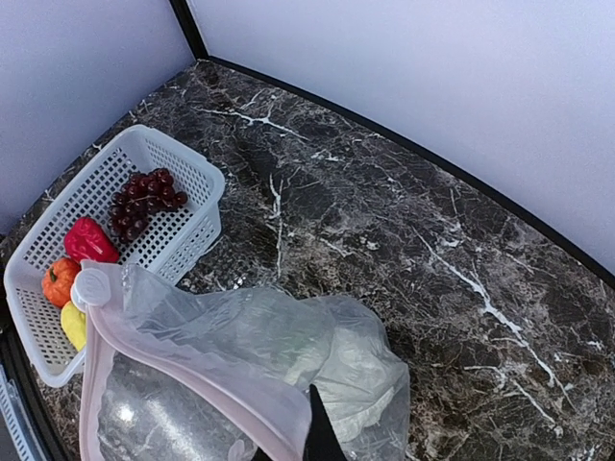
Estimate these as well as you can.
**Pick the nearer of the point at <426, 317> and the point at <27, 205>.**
The point at <426, 317>.

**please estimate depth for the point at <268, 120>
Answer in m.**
0.570 m.

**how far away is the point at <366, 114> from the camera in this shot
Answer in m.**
0.544 m.

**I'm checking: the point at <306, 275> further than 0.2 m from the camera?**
Yep.

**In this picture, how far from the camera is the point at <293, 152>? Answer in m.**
0.520 m.

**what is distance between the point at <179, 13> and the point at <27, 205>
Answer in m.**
0.609 m.

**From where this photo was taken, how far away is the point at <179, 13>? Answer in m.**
0.667 m.

